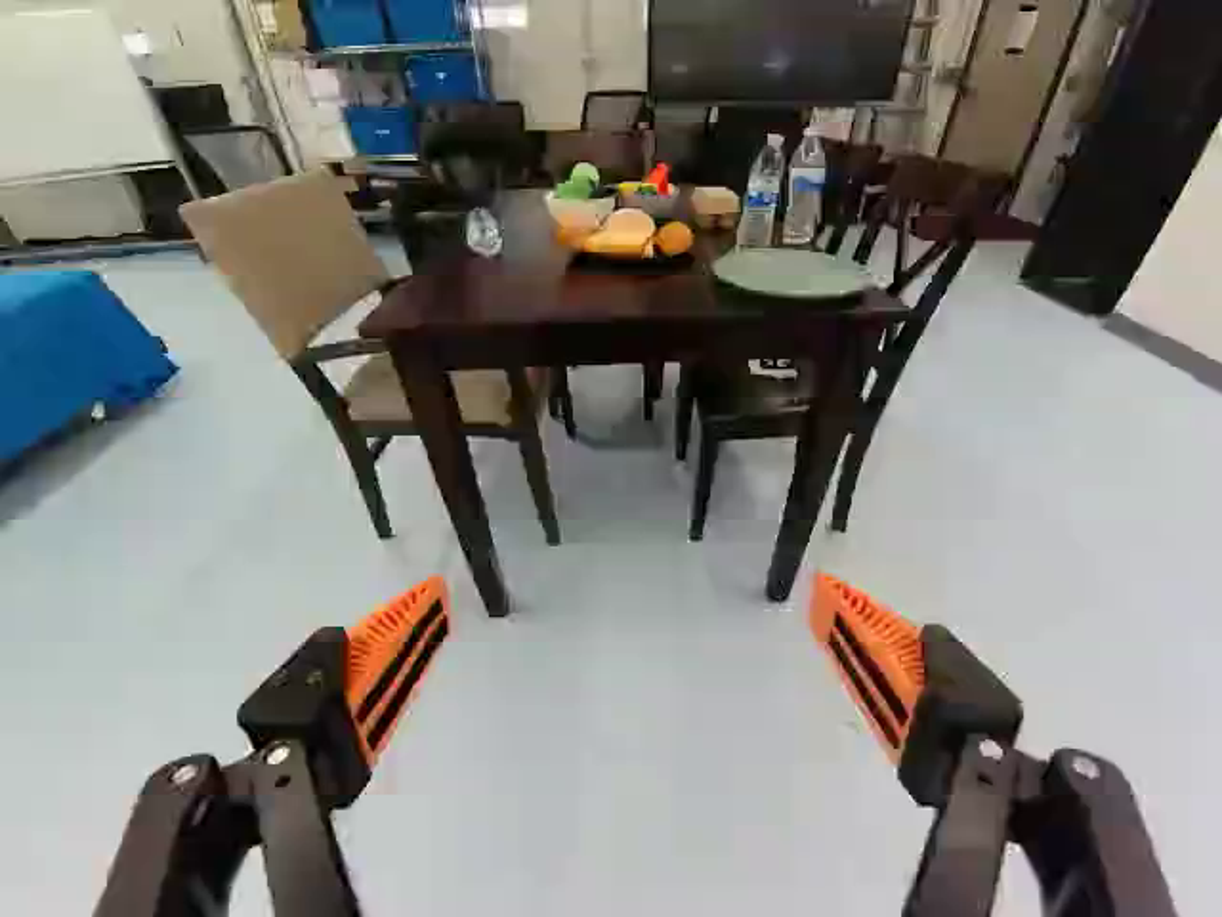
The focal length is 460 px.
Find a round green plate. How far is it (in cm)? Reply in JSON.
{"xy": [766, 272], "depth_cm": 72.6}
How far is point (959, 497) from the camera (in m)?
1.382
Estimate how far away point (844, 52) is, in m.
2.565
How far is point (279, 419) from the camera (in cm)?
169.2
